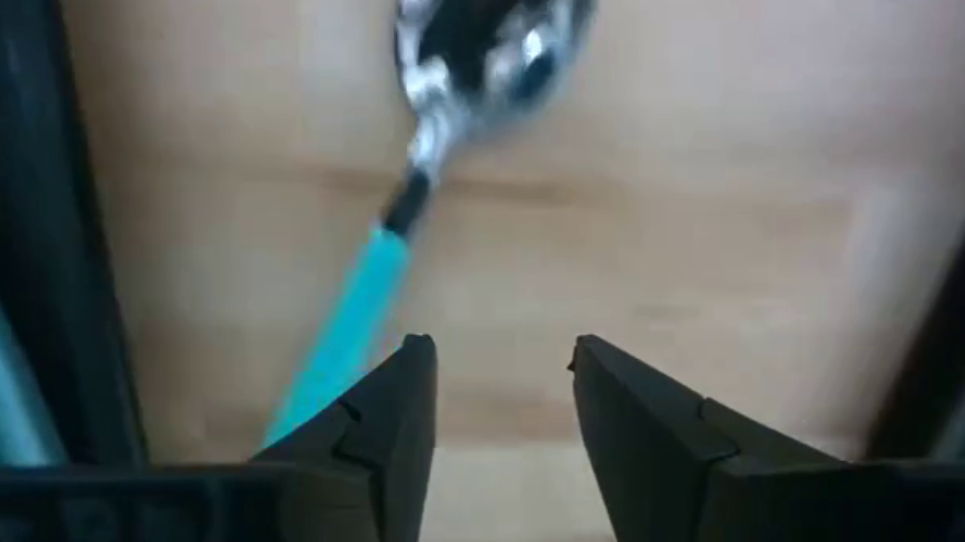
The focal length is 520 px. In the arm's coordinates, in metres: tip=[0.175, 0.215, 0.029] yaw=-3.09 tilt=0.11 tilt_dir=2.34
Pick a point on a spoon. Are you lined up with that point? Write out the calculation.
Spoon: at (487, 39)
Spot straight below the gripper: (496, 282)
Gap right in the image ≈ -0.004 m
Gap up in the image ≈ 0.061 m
Image right, in the arm's axes = (cos(yaw), sin(yaw)) = (cos(-3.09), sin(-3.09)) = (-0.999, -0.052)
Image up, in the arm's axes = (-sin(yaw), cos(yaw)) = (0.052, -0.999)
Move = gap right × image right + gap up × image up = -0.004 × (-0.999, -0.052) + 0.061 × (0.052, -0.999) = (0.007, -0.061) m
Target = tip + move = (0.175, 0.215) + (0.007, -0.061) = (0.182, 0.154) m
Distance to move = √(0.007² + (-0.061)²) = 0.061 m
Lined up (within 0.02 m)? 0.061 ≥ 0.02, so no
